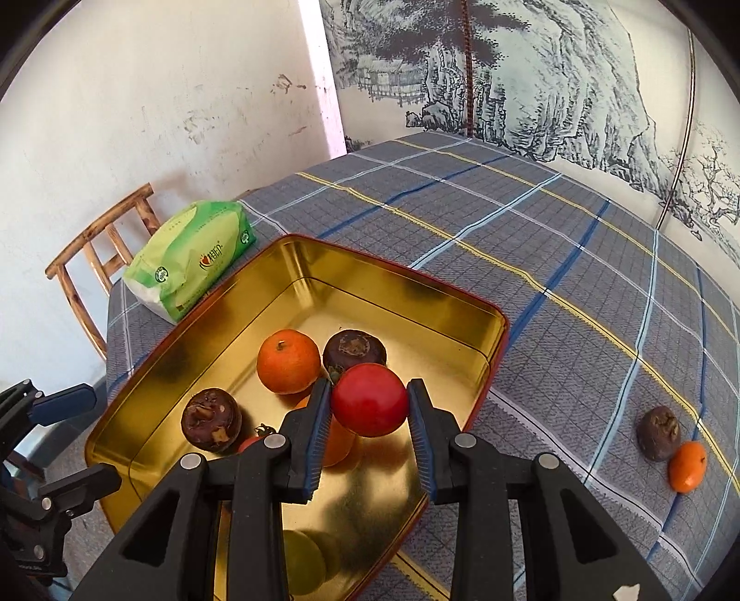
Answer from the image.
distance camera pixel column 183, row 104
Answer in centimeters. ~53.0 centimeters
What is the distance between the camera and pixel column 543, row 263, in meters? ~0.233 meters
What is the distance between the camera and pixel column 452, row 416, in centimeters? ~9.3 centimeters
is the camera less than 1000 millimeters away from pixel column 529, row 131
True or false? True
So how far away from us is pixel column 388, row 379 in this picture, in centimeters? ~11.0 centimeters
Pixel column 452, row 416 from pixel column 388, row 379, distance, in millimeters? ~30 millimeters
